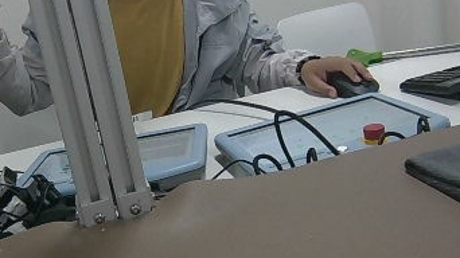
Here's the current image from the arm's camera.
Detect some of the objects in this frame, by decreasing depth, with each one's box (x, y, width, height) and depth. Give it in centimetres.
- white chair: [277, 3, 98, 53], 203.9 cm
- red button: [363, 124, 22, 20], 83.9 cm

